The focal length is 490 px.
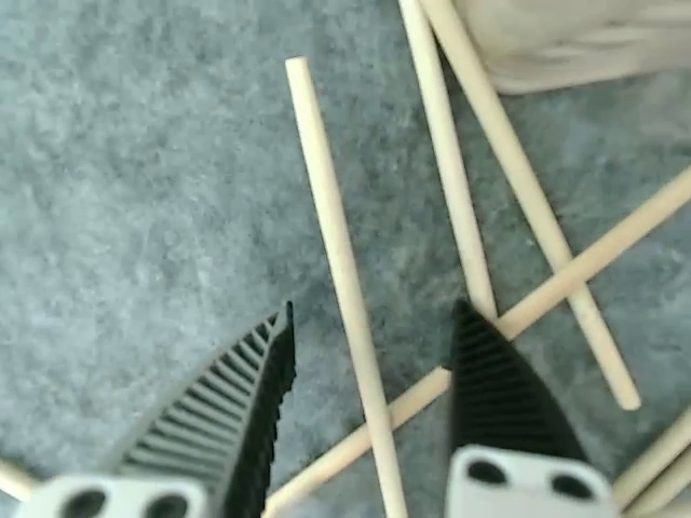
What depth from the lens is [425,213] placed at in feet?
0.435

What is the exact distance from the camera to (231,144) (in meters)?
0.126

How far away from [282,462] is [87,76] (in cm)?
12.0

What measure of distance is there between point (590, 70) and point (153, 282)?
12.6cm

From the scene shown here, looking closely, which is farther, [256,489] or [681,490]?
[681,490]

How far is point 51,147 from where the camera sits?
0.410ft

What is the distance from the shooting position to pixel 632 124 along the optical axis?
13.0 cm

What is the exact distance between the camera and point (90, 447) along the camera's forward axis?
0.147m

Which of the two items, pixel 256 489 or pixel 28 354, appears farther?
pixel 28 354

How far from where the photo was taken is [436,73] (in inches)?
4.78

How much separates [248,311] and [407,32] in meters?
0.083

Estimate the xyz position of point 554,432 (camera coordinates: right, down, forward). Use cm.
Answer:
(3.8, 3.0, 8.5)

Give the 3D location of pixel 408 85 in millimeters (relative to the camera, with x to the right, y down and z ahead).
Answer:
(18, -43, 125)

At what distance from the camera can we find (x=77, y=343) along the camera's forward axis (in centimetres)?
13.8

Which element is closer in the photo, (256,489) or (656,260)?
(256,489)

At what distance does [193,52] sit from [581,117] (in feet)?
0.328

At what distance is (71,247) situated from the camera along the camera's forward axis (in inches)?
5.16

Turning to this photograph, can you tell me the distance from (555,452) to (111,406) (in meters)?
0.120

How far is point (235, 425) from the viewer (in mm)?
90

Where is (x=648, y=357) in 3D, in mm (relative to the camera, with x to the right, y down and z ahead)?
(89, 29, 141)

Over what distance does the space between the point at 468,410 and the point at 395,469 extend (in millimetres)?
59
